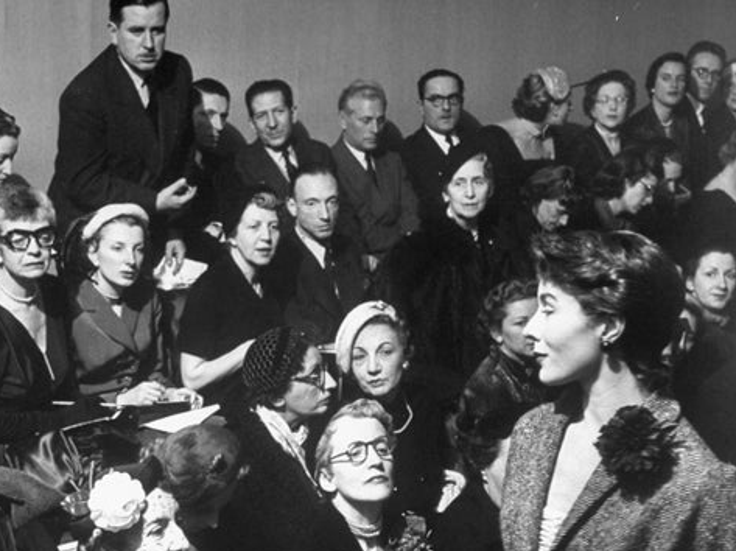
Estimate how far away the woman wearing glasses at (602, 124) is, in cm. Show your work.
Edge pixels: (616, 69), (586, 188)
Physical size ≈ 33.1 cm
Size in the image = √((616 - 586)² + (188 - 69)²) = 123 px
Focal length ≈ 1530 px
Depth = focal length × physical size / size in the image = 1530 × 33.1 / 123 = 411.7 cm
